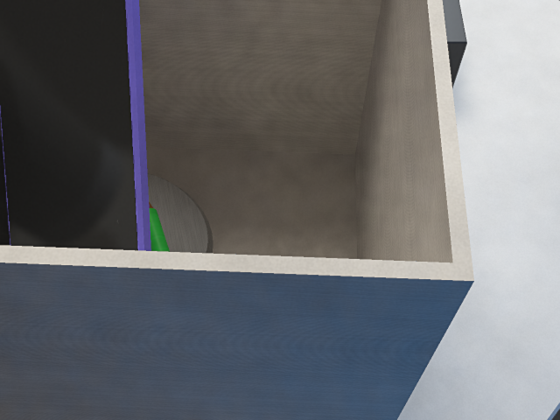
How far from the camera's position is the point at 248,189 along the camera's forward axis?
0.452m

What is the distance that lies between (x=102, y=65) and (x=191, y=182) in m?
0.177

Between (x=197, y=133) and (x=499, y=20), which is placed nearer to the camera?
(x=197, y=133)

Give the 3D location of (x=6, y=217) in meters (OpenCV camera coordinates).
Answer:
(-0.137, 0.004, 0.359)

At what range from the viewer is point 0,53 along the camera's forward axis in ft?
0.985

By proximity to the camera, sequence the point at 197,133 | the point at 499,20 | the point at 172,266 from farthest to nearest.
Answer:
1. the point at 499,20
2. the point at 197,133
3. the point at 172,266

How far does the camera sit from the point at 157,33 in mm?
381

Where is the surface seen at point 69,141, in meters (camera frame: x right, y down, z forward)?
(-0.086, -0.028, 0.293)

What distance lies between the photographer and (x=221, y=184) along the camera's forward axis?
45.4cm

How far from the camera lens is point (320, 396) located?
267mm

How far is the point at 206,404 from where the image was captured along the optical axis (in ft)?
0.925

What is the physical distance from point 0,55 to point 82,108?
4.6 cm

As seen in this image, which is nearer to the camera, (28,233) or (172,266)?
(172,266)

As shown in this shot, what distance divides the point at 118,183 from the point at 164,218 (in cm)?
10.0

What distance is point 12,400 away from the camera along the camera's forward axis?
0.287m

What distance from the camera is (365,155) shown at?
0.403 metres

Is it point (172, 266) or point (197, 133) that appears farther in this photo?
point (197, 133)

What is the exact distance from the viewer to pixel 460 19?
46.2 centimetres

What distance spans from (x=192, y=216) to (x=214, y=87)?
0.079 m

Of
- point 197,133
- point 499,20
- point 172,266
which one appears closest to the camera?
point 172,266

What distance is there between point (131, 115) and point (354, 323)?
5.09 inches

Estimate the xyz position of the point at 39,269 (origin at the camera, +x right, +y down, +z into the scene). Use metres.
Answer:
(-0.061, 0.015, 0.184)

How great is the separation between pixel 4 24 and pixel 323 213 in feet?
0.714
